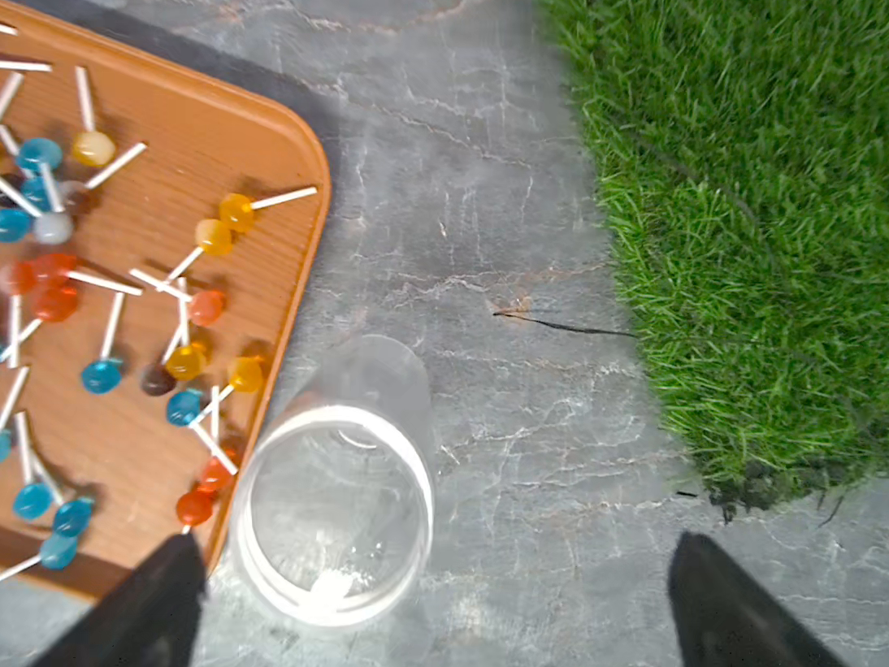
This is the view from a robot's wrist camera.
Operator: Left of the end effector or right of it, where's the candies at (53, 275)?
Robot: left
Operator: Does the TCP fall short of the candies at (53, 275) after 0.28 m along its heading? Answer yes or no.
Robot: no
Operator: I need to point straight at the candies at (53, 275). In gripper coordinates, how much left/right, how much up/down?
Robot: left 0.166 m, down 0.023 m
